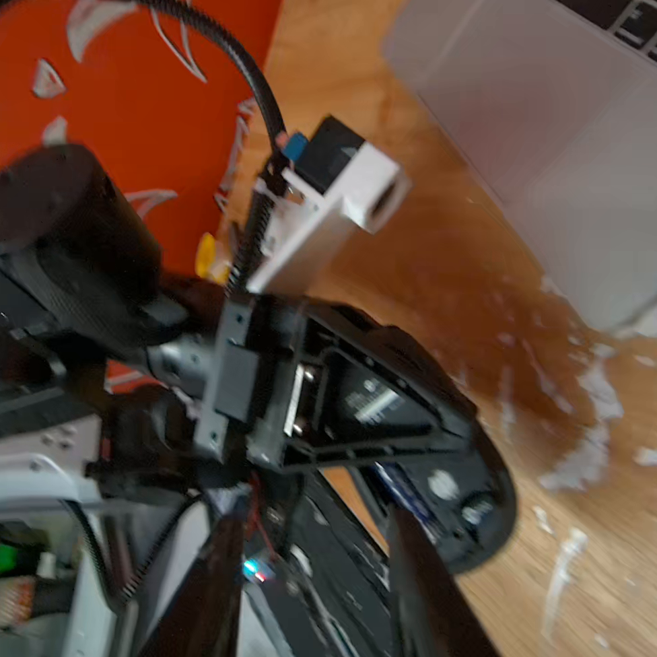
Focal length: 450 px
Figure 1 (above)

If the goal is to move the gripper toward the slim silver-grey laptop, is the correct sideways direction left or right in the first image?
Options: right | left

right

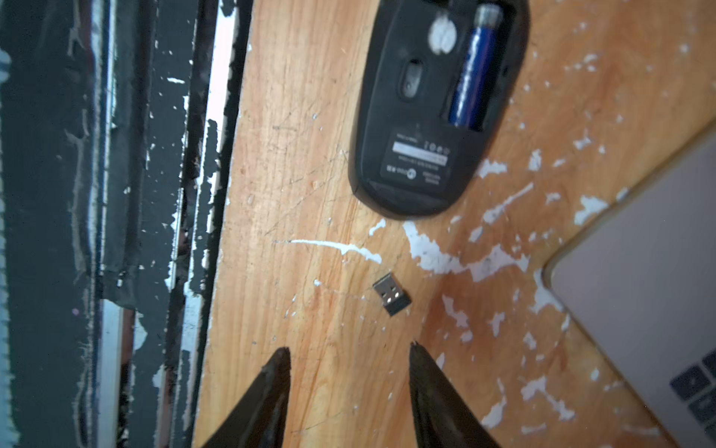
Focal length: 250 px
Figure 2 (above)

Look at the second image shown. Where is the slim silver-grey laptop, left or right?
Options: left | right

right

